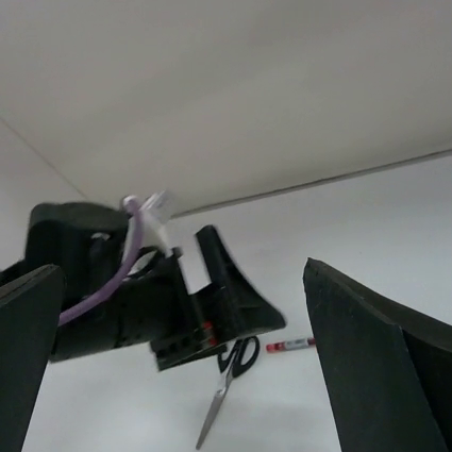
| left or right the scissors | right |
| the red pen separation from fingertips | 16 inches |
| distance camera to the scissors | 22 inches |
